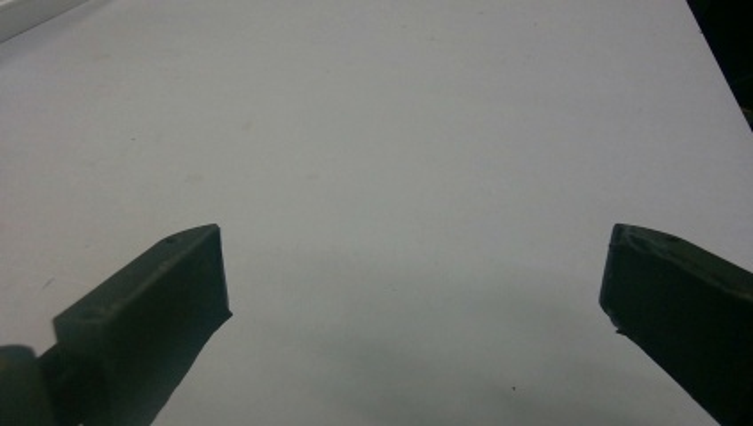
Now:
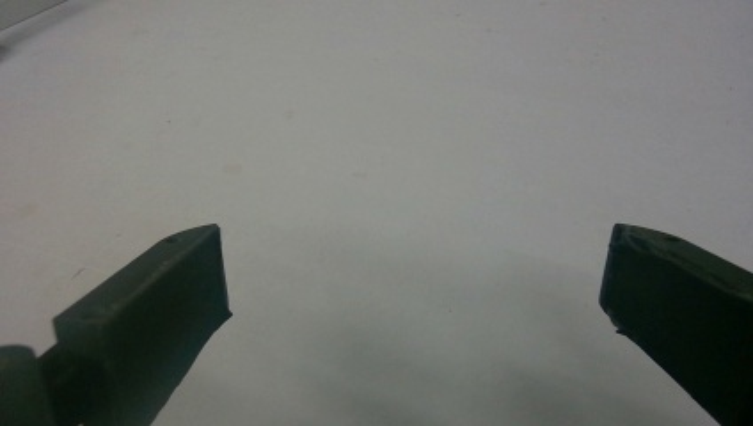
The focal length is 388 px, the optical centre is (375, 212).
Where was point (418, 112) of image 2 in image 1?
[367, 119]
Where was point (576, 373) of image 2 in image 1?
[501, 336]
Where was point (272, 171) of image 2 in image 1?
[232, 179]
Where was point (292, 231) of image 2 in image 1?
[251, 232]
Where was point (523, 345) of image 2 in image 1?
[456, 316]
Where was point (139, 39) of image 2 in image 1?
[102, 63]
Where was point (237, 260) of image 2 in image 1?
hidden
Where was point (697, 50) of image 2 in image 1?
[614, 53]
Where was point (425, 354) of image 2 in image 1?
[370, 330]
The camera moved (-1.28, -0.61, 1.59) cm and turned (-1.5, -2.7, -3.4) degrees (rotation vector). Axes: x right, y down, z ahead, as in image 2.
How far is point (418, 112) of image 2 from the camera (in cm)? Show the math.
In image 1: (367, 119)
Lens distortion: small
With the camera's turn undone = (367, 119) rotated by (1.5, 2.7, 3.4) degrees = (391, 108)
Disparity in x = 391 - 418 = -27 px
Pixels from centre = 391 - 375 = 16 px
Depth = (focal length · move right - pixels from centre · move ahead) / disparity = (388 · (-1.28) - 16 · 1.59) / (-27) = (-496.64 - 25.44) / (-27) = -522.08 / (-27) = 19.3 cm
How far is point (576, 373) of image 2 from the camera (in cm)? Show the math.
In image 1: (501, 336)
Lens distortion: small
With the camera's turn undone = (501, 336) rotated by (1.5, 2.7, 3.4) degrees = (513, 335)
Disparity in x = 513 - 576 = -63 px
Pixels from centre = 513 - 375 = 138 px
Depth = (focal length · move right - pixels from centre · move ahead) / disparity = (388 · (-1.28) - 138 · 1.59) / (-63) = (-496.64 - 219.42) / (-63) = -716.06 / (-63) = 11.4 cm
